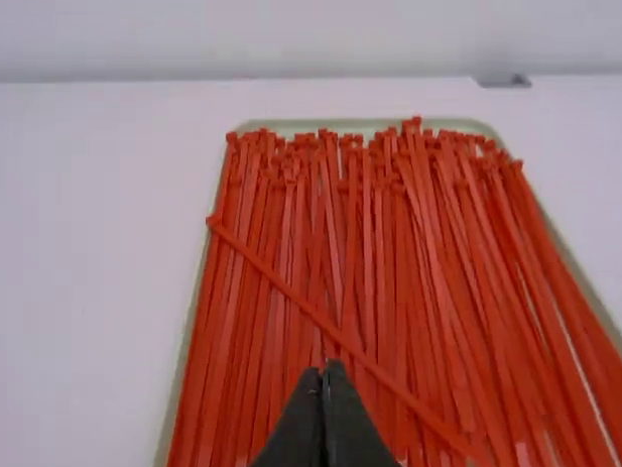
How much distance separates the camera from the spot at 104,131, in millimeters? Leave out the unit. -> 411
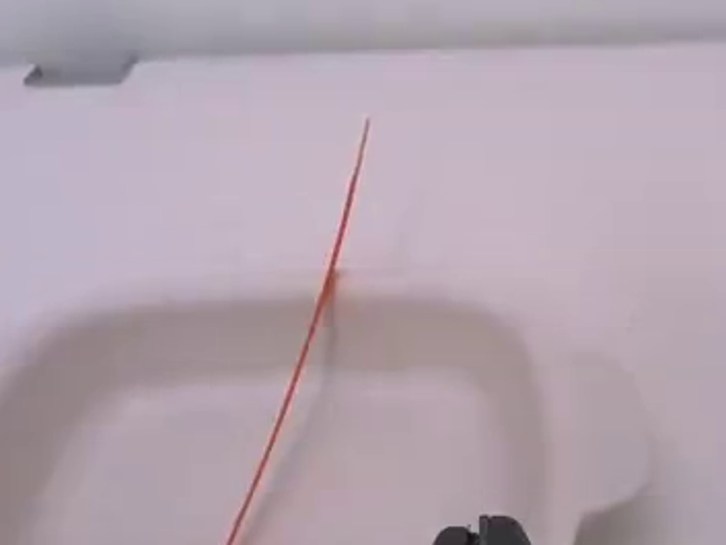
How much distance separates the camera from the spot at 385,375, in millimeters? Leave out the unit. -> 318
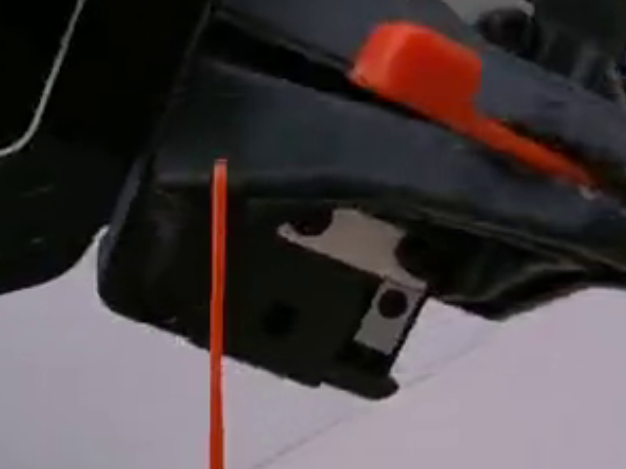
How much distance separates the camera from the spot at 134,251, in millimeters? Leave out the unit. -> 139
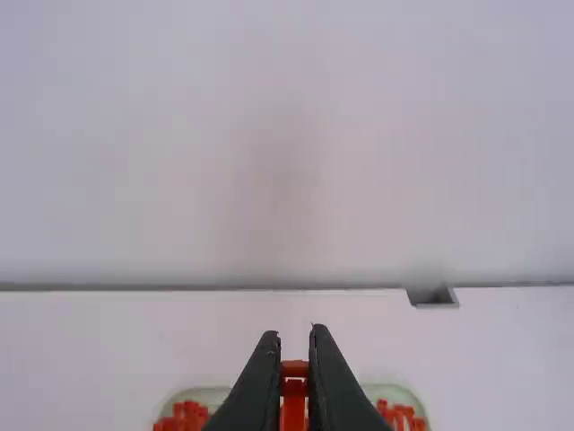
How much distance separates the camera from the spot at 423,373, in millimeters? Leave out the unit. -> 390
